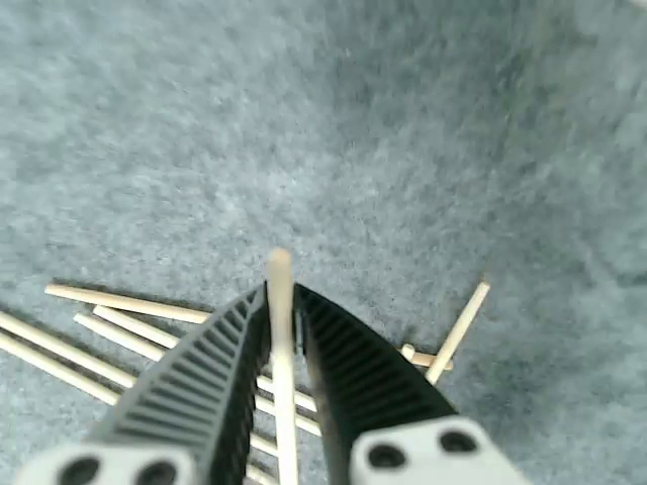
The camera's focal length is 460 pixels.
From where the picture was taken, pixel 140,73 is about 0.185 metres away.
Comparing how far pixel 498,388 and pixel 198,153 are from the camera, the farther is pixel 498,388.
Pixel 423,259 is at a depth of 0.204 metres.
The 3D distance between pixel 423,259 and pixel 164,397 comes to 0.141 metres.
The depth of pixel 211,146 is 0.192 metres.
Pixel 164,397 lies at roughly 0.087 metres from the camera.
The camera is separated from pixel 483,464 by 0.070 metres.
